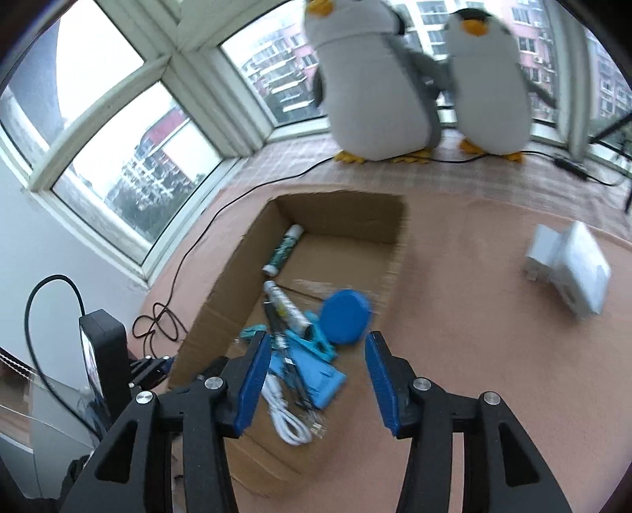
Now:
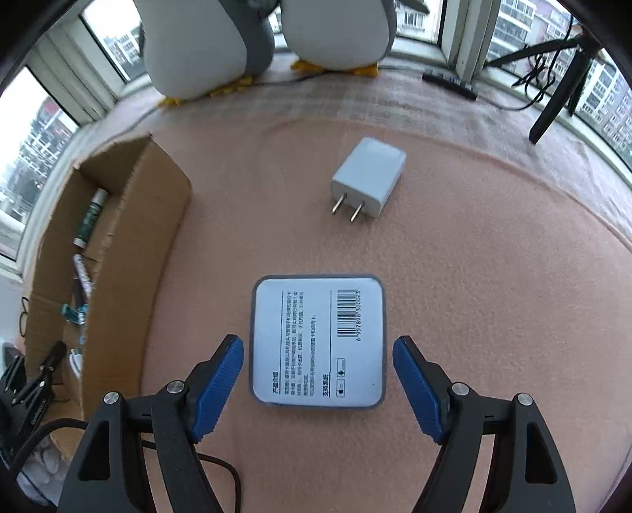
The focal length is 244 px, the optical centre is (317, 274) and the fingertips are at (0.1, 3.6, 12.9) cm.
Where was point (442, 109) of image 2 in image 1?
[571, 193]
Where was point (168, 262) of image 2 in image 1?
[400, 306]
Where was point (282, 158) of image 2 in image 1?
[484, 233]
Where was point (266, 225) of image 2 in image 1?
[483, 284]
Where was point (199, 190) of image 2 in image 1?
[420, 248]
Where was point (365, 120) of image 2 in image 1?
[531, 207]
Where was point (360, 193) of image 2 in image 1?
[554, 272]
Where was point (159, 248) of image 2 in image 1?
[401, 291]
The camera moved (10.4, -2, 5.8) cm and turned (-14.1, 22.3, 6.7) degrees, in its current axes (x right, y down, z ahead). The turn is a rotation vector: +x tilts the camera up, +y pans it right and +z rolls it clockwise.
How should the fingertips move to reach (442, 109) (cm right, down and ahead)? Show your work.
In image 1: (571, 193)
Lens distortion: too large to triangulate
Estimated depth: about 18.4 cm
Right of the camera: about 12.9 cm
Down from the camera: about -16.9 cm
Offset = (right, down, depth) - fingertips = (12.9, -16.9, 18.4) - (0.1, 3.6, 12.9) = (12.8, -20.5, 5.5) cm
If I closed now, would that point be between the fingertips? no
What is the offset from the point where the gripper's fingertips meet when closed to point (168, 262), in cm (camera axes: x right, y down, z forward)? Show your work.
In image 1: (400, 306)
Lens distortion: too large to triangulate
Estimated depth: about 16.5 cm
Right of the camera: about -11.6 cm
Down from the camera: about -0.9 cm
Offset = (right, down, depth) - fingertips = (-11.6, -0.9, 16.5) - (0.1, 3.6, 12.9) = (-11.7, -4.5, 3.6) cm
If I closed now, would that point be between the fingertips? no
